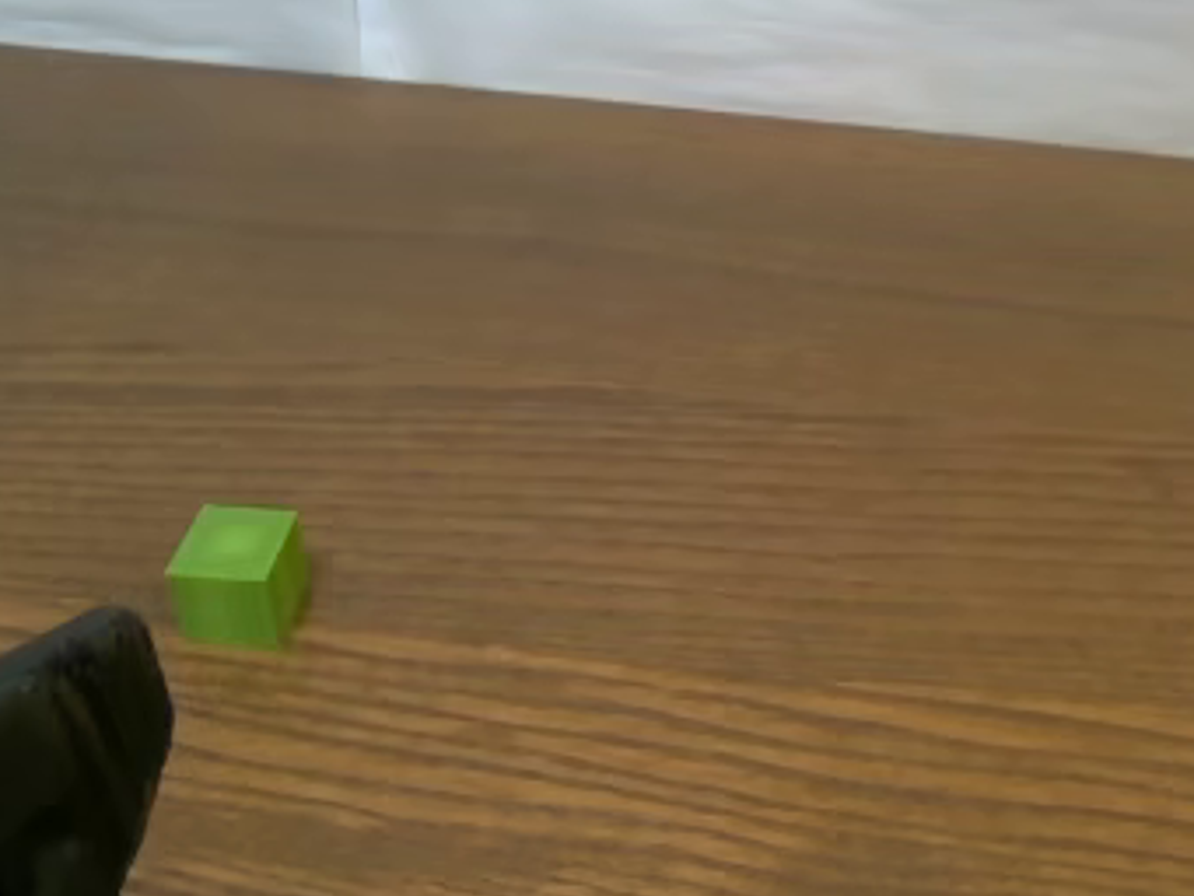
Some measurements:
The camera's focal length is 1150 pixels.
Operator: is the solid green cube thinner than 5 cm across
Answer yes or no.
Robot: yes
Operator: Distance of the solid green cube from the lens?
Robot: 29.6 cm
